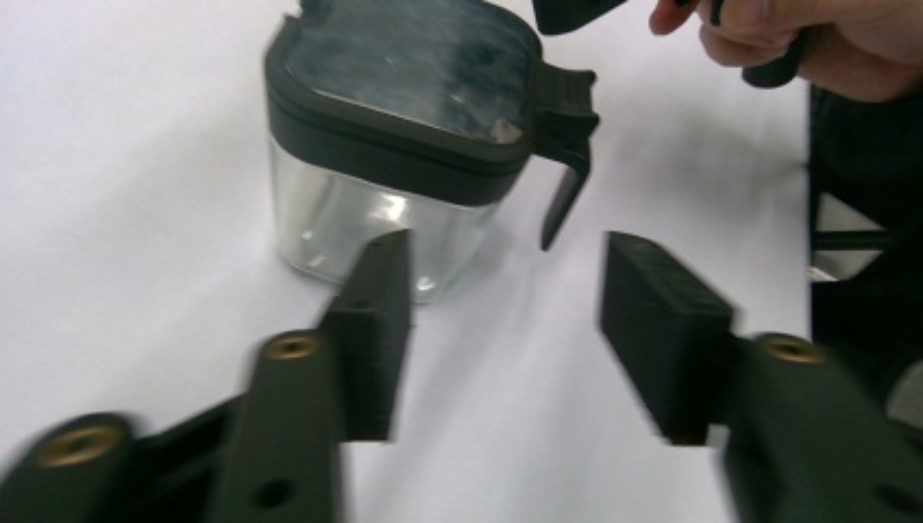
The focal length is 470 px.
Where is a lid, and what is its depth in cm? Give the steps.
Position in the image: (408, 103)
Endpoints: (271, 102), (588, 102)
Size in pixels = 588 − 271 = 317 px
Real size ≈ 9.1 cm
Distance = focal length × real size ÷ size in pixels = 470 × 9.1 ÷ 317 = 13.5 cm
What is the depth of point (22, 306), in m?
0.149
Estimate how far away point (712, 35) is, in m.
0.206
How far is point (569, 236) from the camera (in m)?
0.230
